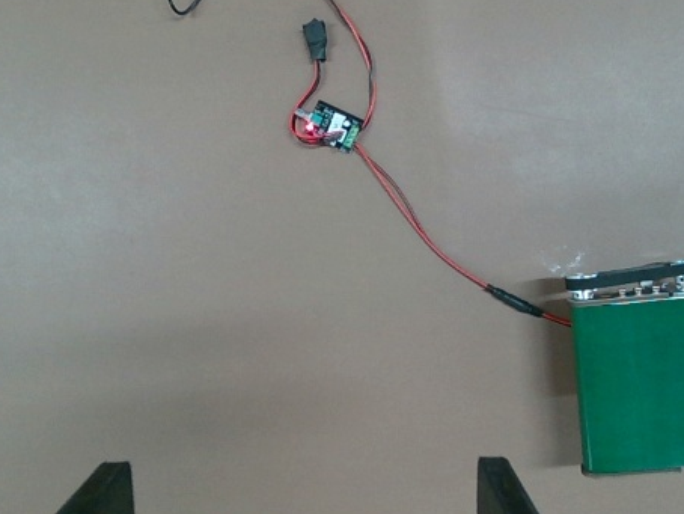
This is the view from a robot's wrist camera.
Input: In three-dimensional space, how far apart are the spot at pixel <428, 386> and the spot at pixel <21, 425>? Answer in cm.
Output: 43.0
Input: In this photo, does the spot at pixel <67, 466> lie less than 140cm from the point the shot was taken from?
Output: yes
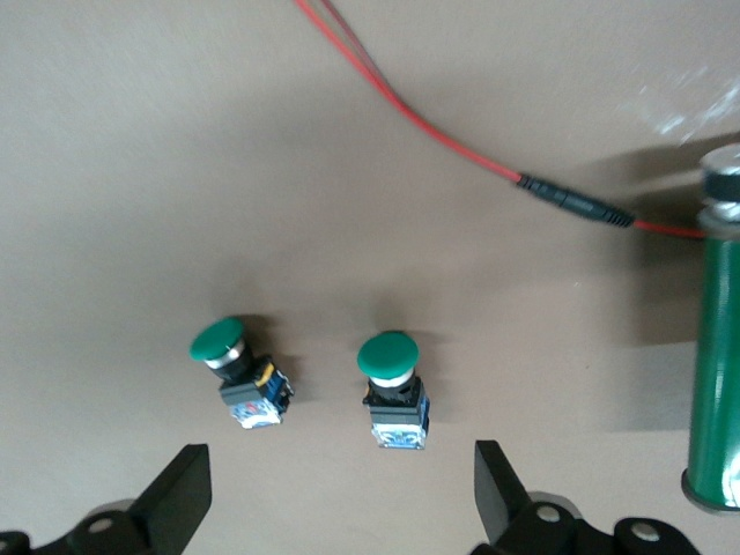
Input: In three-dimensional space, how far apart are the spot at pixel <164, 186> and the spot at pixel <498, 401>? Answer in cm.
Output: 25.6
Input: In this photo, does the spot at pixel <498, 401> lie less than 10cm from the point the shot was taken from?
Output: no
